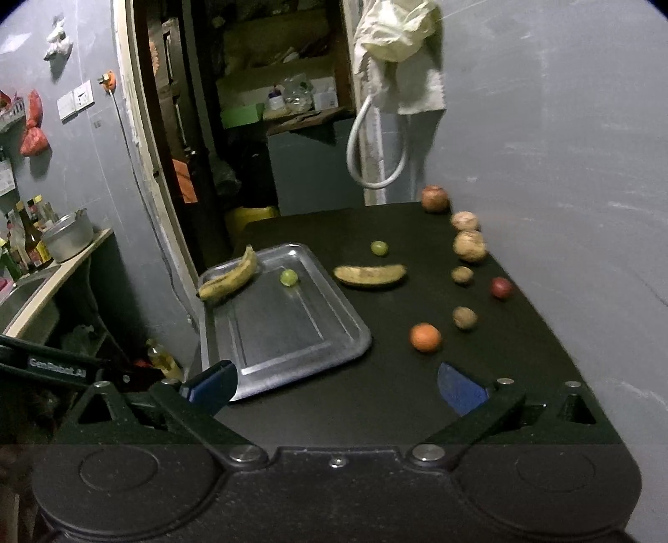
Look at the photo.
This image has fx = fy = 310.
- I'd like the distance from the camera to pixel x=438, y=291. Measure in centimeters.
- 44.1 cm
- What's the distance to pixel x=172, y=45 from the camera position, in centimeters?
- 106.9 cm
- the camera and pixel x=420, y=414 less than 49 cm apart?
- Yep
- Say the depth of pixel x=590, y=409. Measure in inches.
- 2.5 in
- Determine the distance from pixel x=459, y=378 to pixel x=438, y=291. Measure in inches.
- 13.7 in
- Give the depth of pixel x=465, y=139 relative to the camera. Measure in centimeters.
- 51.8 cm
